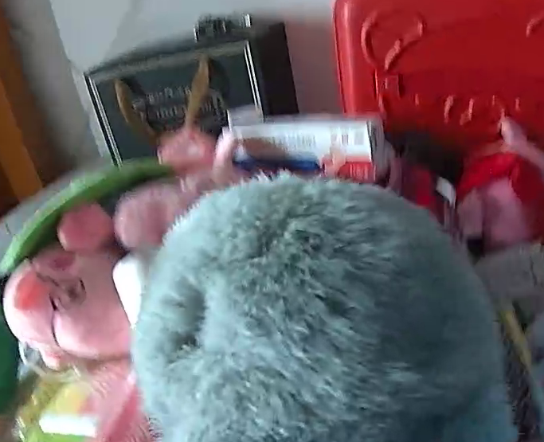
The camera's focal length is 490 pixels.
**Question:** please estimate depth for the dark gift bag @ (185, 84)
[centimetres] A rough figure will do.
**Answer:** Roughly 65 cm.

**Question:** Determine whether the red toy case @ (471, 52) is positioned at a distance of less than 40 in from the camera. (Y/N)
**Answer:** Y.

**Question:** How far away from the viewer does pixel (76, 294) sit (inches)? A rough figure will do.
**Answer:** Roughly 12 in.

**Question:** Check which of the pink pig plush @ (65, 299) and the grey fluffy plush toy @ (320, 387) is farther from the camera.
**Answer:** The pink pig plush.

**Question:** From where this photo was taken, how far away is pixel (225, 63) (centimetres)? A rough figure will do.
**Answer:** Roughly 62 cm.

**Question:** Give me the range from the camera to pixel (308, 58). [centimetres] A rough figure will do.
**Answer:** Roughly 70 cm.

